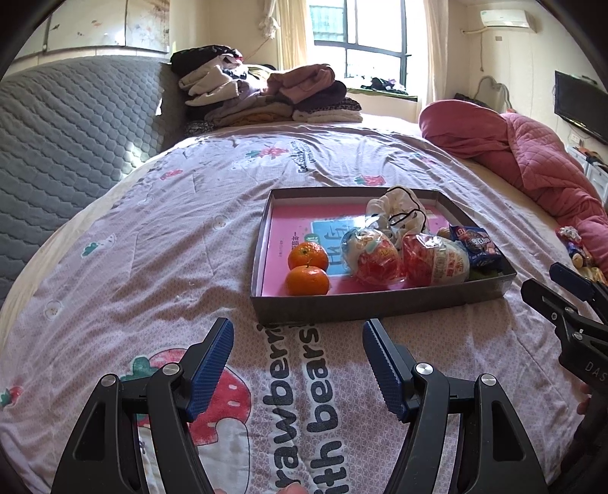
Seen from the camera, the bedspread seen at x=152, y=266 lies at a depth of 256mm.
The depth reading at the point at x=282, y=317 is 204mm.
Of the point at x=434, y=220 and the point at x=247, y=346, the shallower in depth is the point at x=247, y=346.
